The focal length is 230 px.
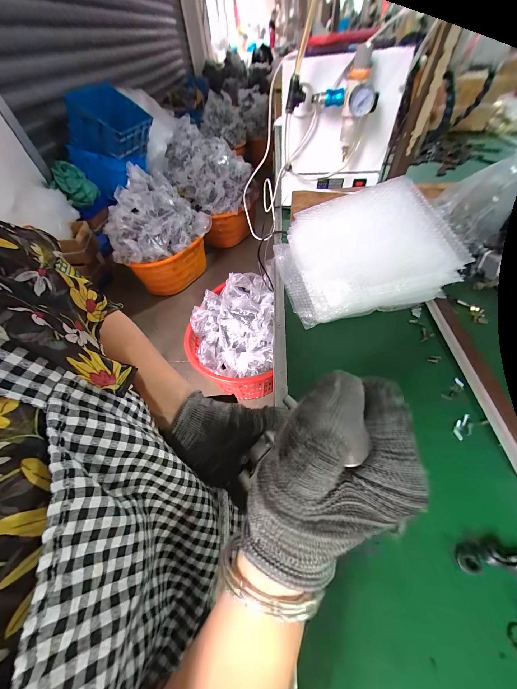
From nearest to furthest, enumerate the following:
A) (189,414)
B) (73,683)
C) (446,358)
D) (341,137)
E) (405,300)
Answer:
1. (73,683)
2. (189,414)
3. (446,358)
4. (405,300)
5. (341,137)

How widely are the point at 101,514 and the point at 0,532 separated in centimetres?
3.9

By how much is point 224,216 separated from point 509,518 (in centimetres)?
186.4

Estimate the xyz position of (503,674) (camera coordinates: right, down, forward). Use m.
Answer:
(0.198, 0.267, 0.189)

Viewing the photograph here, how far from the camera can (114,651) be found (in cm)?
11.3

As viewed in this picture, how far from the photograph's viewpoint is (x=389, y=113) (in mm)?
455

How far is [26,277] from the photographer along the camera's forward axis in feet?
0.529

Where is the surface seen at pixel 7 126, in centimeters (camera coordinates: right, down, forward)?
(-145.6, -126.8, 135.5)

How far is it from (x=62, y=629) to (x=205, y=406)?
14.4 cm

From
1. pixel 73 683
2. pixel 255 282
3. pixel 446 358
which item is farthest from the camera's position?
pixel 255 282

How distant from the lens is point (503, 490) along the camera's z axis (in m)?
0.253

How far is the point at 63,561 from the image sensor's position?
10.7 cm

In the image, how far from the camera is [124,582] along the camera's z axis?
0.430 ft

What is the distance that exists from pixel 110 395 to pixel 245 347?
814mm

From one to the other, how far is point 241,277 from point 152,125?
6.611ft

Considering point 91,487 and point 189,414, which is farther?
point 189,414

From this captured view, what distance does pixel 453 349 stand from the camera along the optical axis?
0.355m

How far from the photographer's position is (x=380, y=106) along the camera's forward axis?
452mm

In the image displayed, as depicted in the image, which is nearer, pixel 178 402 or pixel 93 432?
pixel 93 432

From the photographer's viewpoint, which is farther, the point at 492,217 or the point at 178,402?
the point at 492,217

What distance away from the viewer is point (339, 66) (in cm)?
42.9

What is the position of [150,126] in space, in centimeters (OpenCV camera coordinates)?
(-92.9, -187.7, 200.9)

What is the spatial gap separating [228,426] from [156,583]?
0.121 metres
